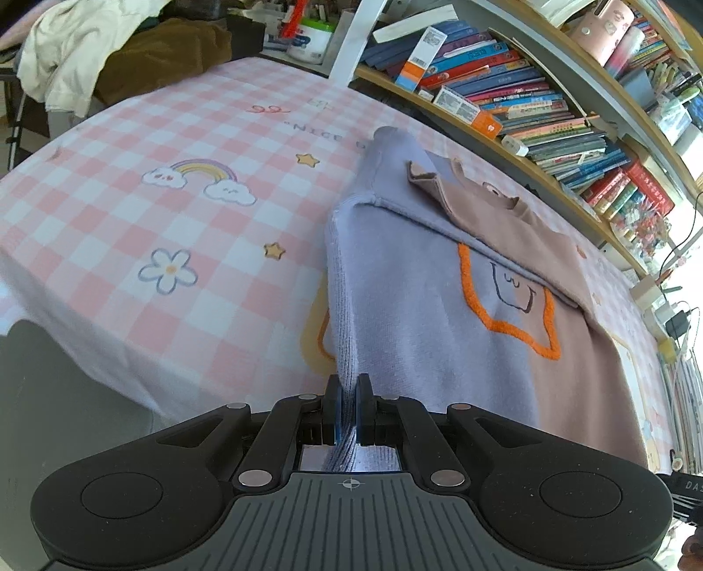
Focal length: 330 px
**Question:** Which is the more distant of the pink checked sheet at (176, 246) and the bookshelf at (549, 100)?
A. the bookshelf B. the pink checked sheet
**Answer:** A

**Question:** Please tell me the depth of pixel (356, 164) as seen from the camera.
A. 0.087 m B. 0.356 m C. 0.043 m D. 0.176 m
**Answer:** B

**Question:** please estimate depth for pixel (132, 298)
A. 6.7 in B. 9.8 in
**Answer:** A

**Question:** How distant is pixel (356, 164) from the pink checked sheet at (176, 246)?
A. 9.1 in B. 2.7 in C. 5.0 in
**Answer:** A

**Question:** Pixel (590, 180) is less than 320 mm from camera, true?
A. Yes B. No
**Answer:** B

